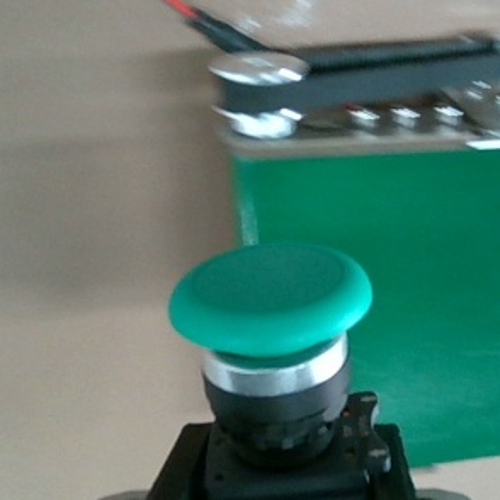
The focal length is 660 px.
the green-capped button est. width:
3.7 centimeters
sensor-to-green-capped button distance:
12.0 centimeters
